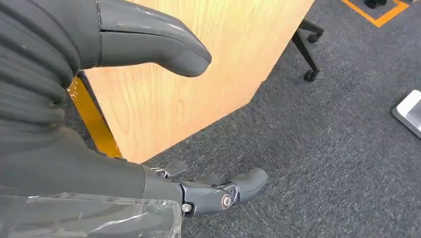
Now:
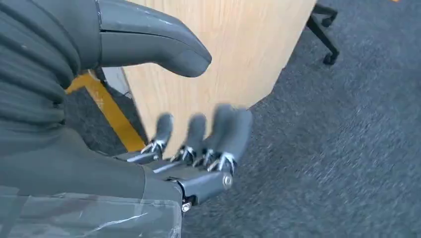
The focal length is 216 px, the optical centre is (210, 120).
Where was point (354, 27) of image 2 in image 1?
[338, 46]
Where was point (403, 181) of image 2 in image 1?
[357, 202]
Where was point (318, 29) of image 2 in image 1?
[303, 45]
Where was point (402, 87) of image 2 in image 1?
[371, 111]
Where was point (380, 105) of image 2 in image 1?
[349, 126]
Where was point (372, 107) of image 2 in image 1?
[341, 127]
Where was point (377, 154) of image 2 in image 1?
[339, 173]
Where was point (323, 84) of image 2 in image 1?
[300, 100]
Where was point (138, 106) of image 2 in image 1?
[104, 113]
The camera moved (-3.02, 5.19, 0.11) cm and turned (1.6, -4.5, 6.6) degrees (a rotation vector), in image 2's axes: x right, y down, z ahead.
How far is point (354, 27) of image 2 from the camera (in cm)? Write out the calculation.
Same point in image 1: (338, 46)
Lens distortion: small
Without the rotation = (338, 46) rotated by (-1.6, 4.5, -6.6) degrees = (351, 33)
Shift in y = 33 - 27 = 6 px, too small to triangulate
Depth by eye ≈ 148.6 cm
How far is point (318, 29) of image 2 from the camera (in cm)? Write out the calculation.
Same point in image 1: (303, 45)
Lens distortion: small
Without the rotation = (303, 45) rotated by (-1.6, 4.5, -6.6) degrees = (313, 38)
Shift in y = 38 - 29 = 9 px, too small to triangulate
Depth by eye ≈ 115.5 cm
